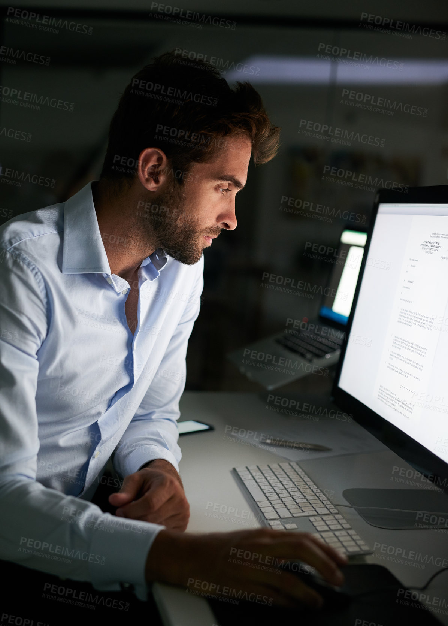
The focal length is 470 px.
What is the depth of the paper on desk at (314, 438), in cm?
112.5
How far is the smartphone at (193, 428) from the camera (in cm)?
115.8
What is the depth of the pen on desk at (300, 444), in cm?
106.8
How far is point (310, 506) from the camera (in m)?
0.803
